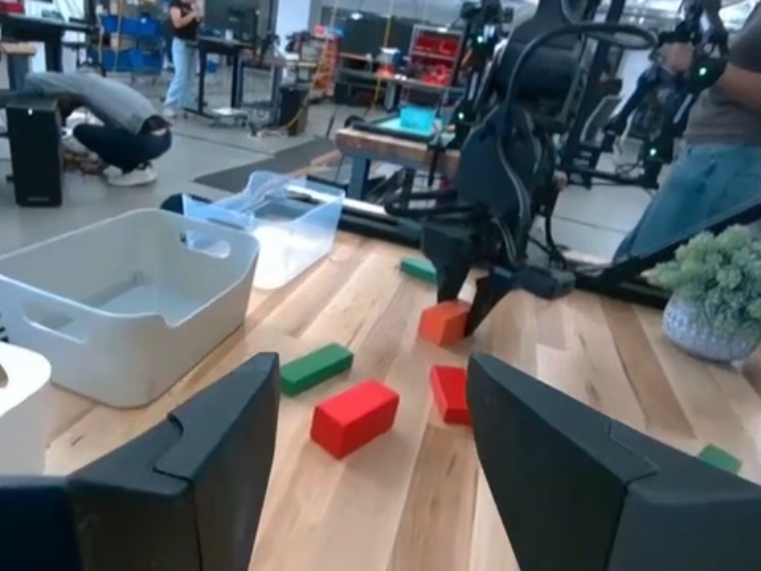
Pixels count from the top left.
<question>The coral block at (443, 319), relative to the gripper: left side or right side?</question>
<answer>right</answer>
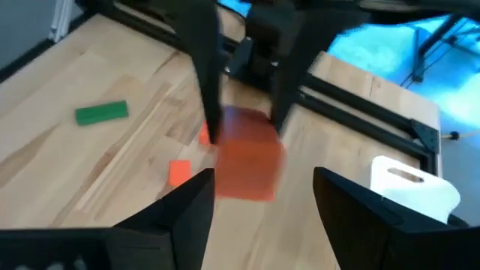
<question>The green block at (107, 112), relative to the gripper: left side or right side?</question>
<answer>left</answer>
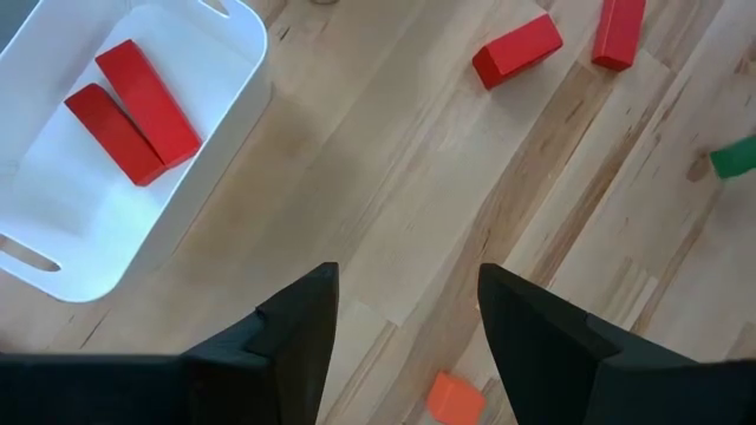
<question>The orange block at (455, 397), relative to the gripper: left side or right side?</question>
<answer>right</answer>
